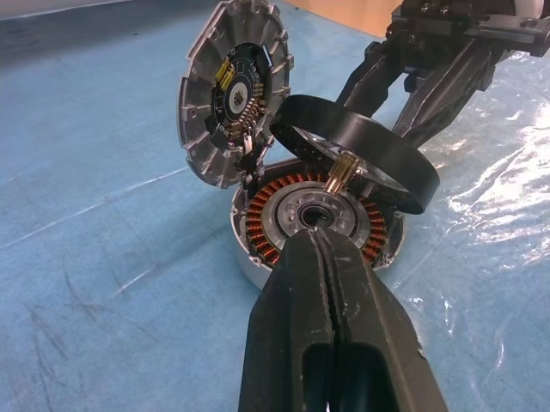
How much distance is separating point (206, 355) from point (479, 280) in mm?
156

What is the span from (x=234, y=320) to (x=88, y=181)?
0.156 meters

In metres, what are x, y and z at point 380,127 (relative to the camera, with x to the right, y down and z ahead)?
(0.041, -0.032, 0.131)

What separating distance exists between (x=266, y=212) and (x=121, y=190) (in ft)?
0.384

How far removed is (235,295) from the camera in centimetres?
18.2

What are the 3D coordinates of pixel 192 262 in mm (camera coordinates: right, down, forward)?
(-47, 31, 197)

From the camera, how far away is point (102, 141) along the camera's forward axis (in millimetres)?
279

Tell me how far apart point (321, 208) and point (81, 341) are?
140mm

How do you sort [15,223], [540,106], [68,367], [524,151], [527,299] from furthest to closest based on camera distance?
[540,106] → [524,151] → [15,223] → [527,299] → [68,367]

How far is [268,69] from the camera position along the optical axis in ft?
0.595

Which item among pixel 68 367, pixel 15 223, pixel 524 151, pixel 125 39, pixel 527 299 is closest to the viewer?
pixel 68 367

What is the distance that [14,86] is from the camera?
1.120 ft

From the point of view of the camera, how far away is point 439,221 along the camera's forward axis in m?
0.222

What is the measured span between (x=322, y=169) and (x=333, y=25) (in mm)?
356

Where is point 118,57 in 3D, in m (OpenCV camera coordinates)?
(-0.183, -0.180, 0.394)

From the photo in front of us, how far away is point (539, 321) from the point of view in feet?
0.574

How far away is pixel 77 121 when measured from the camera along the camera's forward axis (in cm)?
30.0

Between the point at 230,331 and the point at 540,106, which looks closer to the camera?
the point at 230,331

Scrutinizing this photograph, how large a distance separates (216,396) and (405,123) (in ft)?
0.485

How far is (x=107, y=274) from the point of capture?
0.628 feet

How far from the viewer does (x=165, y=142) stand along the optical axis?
0.277m

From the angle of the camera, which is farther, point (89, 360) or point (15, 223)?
point (15, 223)

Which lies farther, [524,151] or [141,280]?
[524,151]
